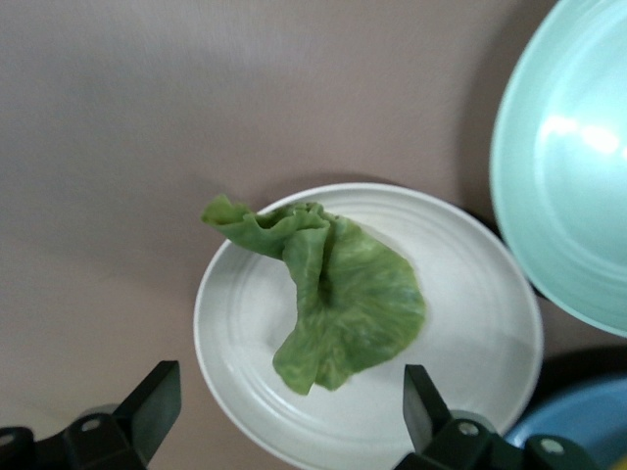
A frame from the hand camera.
- In this photo, with respect to the lettuce, does the beige plate at pixel (471,323) appear left or right?
- Right
- To reach the lettuce, does the gripper need to move down or up in the image?
- Up
- Does 3.5 centimeters of forward motion overshoot the beige plate at pixel (471,323), in terms of where the gripper's fingertips end up? Write 1 for yes and 0 for no.
- 0
